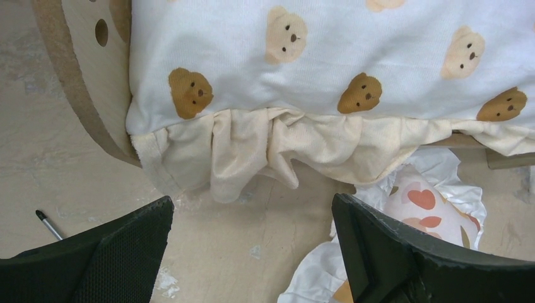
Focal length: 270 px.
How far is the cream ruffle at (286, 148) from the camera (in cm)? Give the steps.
True size: about 31.3 cm
Endpoints: (142, 167), (487, 122)
Size in pixels = sqrt((487 - 142)^2 + (167 - 122)^2) = 348 px
Depth = focal length * true size / size in pixels = 270 * 31.3 / 348 = 24.3 cm
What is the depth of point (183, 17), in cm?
17.7
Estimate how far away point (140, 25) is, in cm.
18.8
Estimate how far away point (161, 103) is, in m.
0.192
